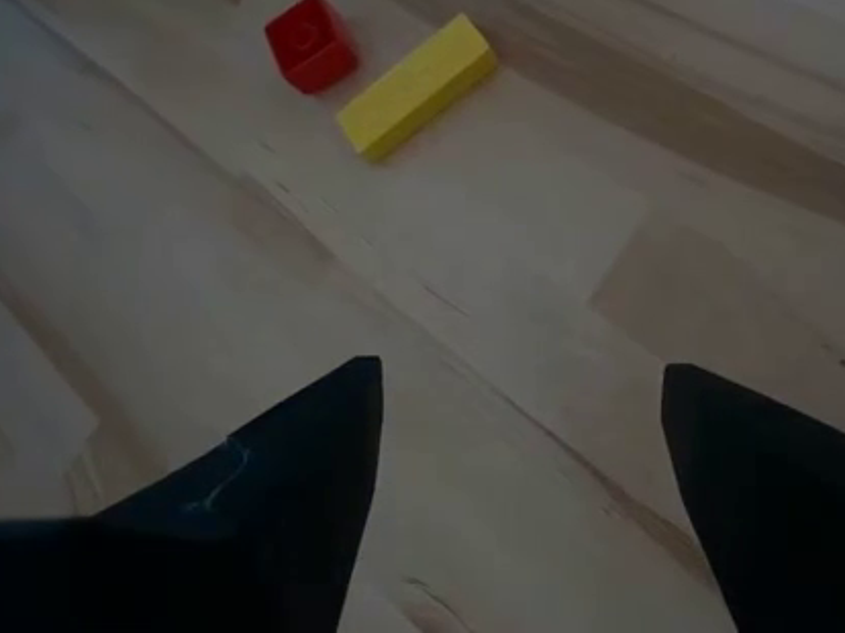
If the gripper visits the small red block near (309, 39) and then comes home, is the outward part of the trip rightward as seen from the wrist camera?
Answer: no
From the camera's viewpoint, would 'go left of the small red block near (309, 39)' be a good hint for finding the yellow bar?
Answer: no
